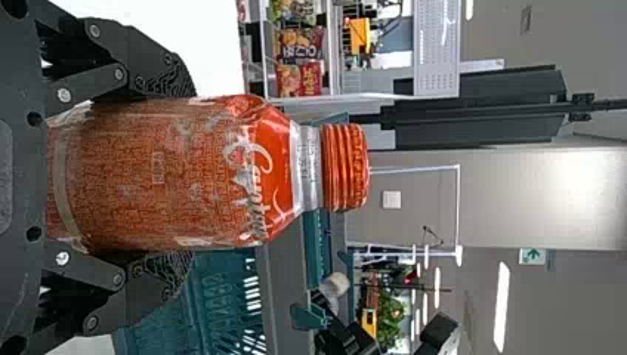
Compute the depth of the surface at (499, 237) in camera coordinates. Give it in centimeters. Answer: Approximately 220.9 centimeters
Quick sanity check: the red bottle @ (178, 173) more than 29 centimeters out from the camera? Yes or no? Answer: No
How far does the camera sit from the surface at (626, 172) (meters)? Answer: Approximately 1.967 meters
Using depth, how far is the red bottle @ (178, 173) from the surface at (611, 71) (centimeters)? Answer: Approximately 320.7 centimeters
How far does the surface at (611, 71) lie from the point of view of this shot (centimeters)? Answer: Approximately 230.9 centimeters
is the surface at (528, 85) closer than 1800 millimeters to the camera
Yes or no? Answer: Yes
